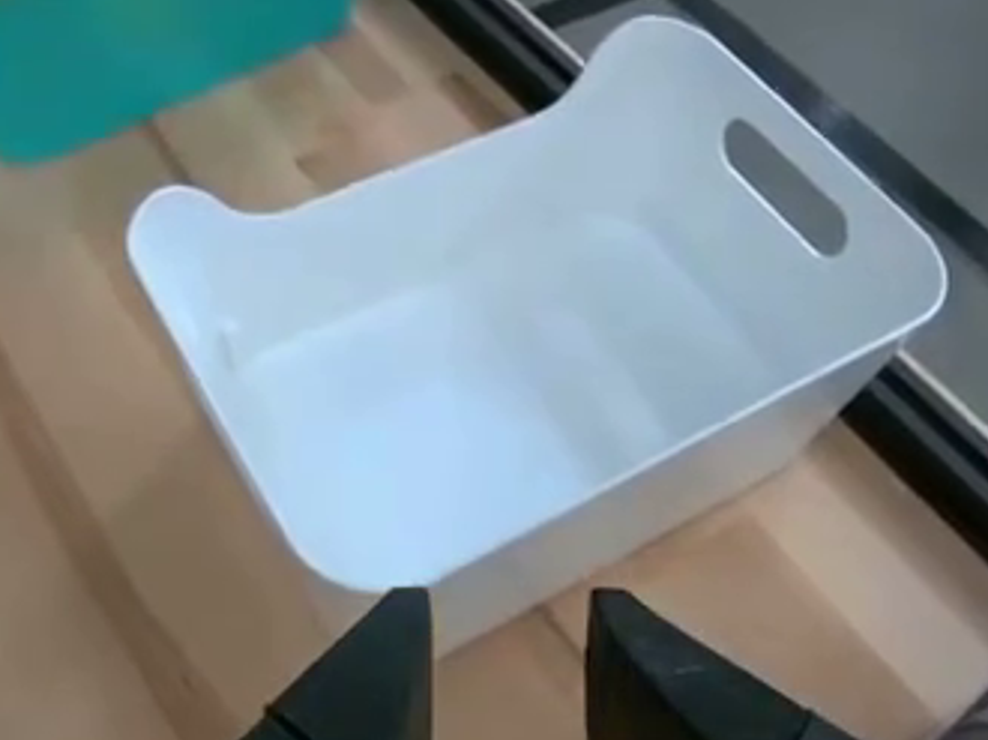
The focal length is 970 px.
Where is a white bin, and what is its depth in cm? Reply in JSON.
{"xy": [531, 340], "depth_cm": 33.9}
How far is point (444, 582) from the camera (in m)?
0.21
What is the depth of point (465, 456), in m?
0.32
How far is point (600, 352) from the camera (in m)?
0.34
